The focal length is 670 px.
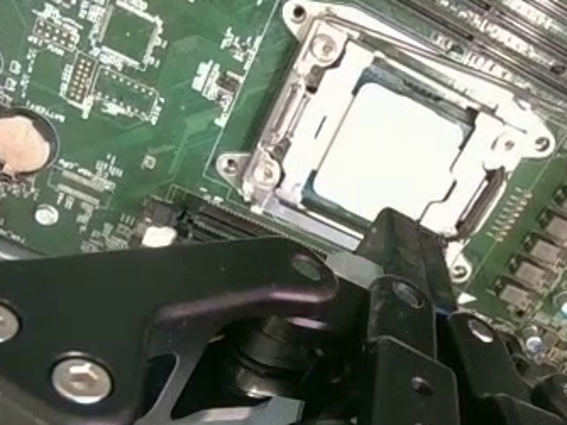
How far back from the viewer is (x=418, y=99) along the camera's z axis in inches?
8.83

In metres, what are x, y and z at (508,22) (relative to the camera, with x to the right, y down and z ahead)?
(0.073, -0.061, 0.216)

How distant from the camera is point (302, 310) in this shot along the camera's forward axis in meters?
0.108

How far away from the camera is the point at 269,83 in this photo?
0.232 meters

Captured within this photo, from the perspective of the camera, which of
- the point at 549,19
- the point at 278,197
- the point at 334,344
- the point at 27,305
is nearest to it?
the point at 27,305

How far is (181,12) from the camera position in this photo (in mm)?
225

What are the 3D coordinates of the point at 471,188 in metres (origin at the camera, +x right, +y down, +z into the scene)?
(0.067, -0.008, 0.234)

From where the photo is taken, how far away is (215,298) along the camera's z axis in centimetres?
9.6

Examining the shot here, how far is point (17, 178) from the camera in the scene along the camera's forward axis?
0.246 m

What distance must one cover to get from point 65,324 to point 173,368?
0.071 feet

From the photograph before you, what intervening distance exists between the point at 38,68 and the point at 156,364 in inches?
6.66

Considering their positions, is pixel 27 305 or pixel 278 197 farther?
pixel 278 197

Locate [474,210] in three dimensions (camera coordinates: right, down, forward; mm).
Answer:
(69, -1, 237)

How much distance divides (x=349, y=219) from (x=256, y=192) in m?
0.035

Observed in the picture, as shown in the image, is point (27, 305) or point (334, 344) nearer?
point (27, 305)

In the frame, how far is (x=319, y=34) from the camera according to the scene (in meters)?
0.219

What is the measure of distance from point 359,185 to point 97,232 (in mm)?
99

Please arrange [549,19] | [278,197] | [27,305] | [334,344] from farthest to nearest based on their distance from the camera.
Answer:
[278,197]
[549,19]
[334,344]
[27,305]

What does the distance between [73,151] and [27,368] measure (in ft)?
0.603

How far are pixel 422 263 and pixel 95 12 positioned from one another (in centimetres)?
14.2

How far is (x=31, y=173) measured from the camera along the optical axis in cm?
24.6

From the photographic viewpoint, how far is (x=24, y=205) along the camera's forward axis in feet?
0.836

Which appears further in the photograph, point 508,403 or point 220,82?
point 220,82
